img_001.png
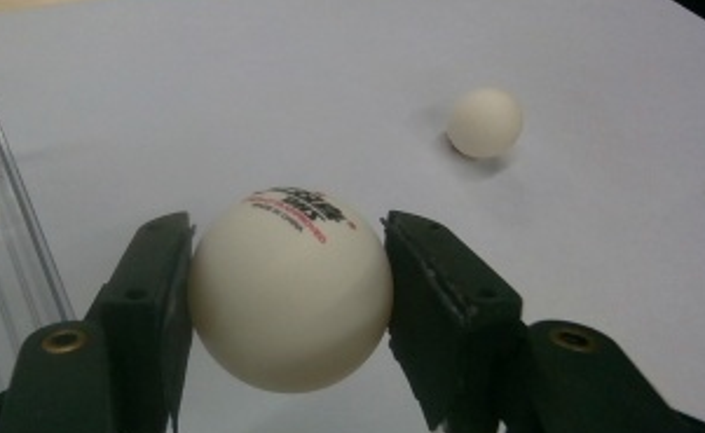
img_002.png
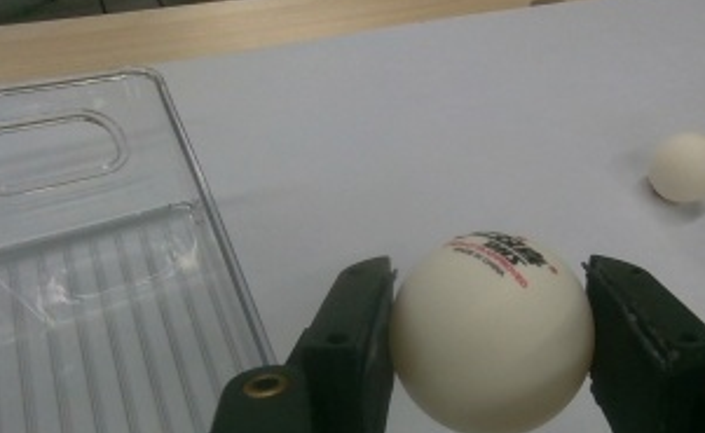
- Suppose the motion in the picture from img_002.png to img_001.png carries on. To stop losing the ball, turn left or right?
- left
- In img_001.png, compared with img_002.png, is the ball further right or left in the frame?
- left
